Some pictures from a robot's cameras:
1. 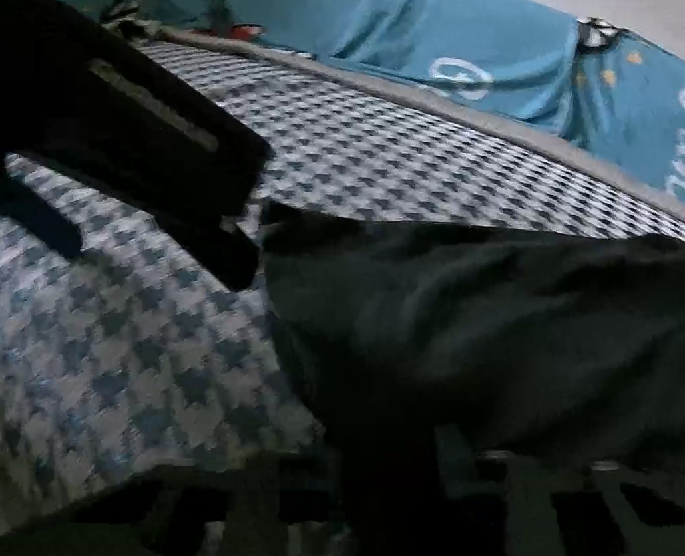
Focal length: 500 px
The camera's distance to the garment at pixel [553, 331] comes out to 8.8 inches.
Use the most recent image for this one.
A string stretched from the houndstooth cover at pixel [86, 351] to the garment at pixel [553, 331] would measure 8.2 inches.
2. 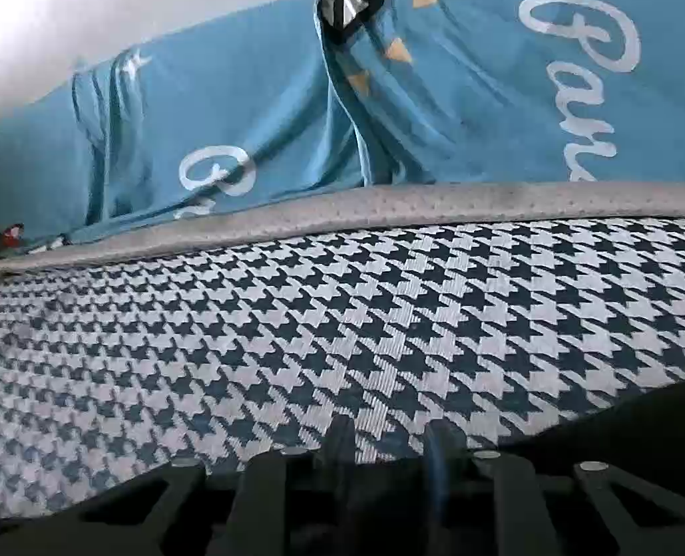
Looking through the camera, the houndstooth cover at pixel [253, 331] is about 11.1 inches away.
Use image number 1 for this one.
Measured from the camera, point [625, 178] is 18.8 inches away.
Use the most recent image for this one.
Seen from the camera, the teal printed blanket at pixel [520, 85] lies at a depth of 11.9 inches.
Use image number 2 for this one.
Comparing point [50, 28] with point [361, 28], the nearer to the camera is point [361, 28].
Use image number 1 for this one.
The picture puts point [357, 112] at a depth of 19.3 inches.
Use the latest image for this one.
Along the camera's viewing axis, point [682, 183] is 11.1 inches out.
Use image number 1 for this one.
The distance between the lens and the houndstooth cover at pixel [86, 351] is 7.0 inches.
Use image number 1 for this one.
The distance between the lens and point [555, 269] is 10.7 inches.
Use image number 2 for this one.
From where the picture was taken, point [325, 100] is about 13.7 inches away.
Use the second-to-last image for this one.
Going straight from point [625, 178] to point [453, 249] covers 13.1 inches.
